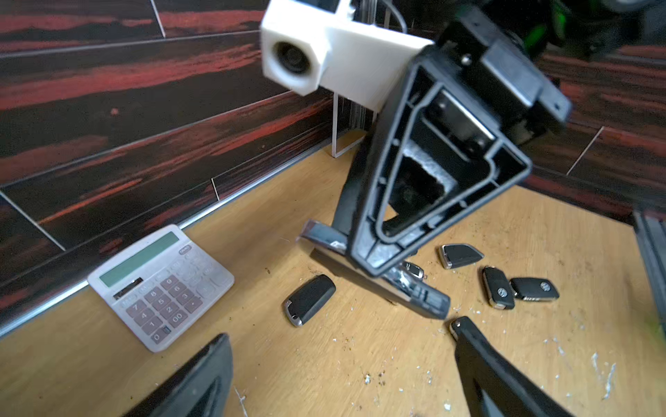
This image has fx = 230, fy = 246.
State whether the car key at <530, 288> appears to the right or left of the fingertips in the image.
Right
Is the black key fob at <308, 299> over to the left of my hand?
Yes
To get the black key fob at <308, 299> over to the white calculator at <163, 281>, would it have to go right or left in the image?
Left
